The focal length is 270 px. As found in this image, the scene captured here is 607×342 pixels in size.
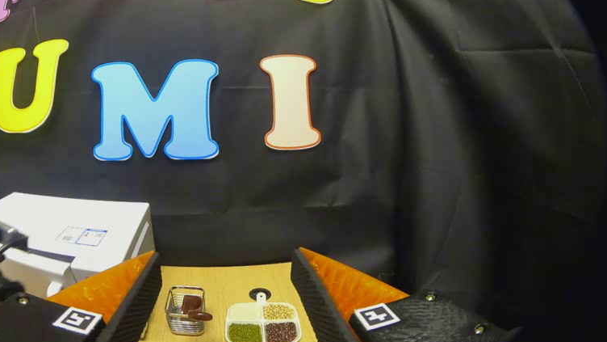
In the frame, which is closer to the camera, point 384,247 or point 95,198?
point 95,198

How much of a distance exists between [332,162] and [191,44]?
55.2cm

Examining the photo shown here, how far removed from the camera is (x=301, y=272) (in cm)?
13.7

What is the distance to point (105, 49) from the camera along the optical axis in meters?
0.450

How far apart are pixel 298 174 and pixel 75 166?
2.082ft

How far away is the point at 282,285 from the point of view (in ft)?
2.000

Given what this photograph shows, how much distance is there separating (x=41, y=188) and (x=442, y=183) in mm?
1141

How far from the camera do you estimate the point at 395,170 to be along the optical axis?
0.782 metres

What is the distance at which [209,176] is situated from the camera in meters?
0.651

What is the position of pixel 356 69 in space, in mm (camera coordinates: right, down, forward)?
(186, -346, 750)

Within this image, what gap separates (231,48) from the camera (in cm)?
60.9

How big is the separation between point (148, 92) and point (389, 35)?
0.781 metres

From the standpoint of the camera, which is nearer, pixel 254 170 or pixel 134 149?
pixel 134 149

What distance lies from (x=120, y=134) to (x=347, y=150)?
649 mm

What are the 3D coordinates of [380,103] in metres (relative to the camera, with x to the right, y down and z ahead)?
(0.253, -0.227, 0.762)

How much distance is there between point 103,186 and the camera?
53.3 cm

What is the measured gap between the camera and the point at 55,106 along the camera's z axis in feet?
1.367

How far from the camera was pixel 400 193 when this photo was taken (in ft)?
2.536

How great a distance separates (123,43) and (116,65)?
2.88 inches

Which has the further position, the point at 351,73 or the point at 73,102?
the point at 351,73

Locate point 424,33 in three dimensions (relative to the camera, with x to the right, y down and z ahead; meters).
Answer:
(0.416, -0.442, 0.631)
